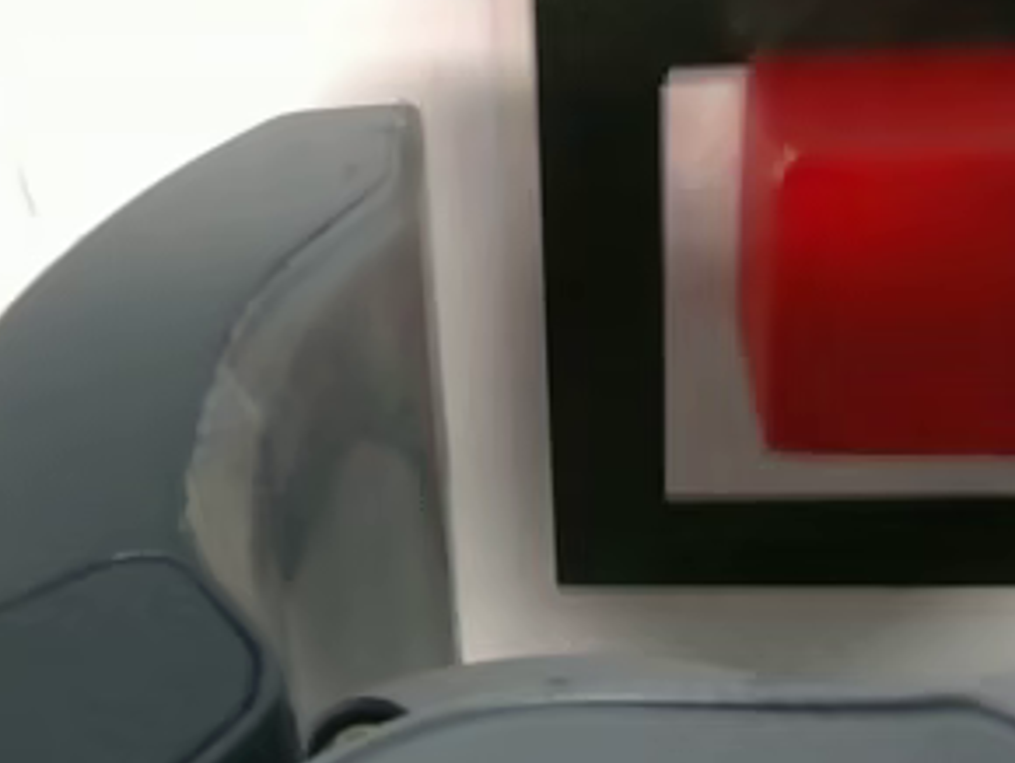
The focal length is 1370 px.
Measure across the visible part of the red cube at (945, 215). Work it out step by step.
True span ≈ 5.3 cm
Endpoints: (942, 454), (948, 52)
Span in pixels = √((948 − 942)² + (454 − 52)²) = 402 px
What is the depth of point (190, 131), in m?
0.201
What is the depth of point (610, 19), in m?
0.188
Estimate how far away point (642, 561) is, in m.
0.224
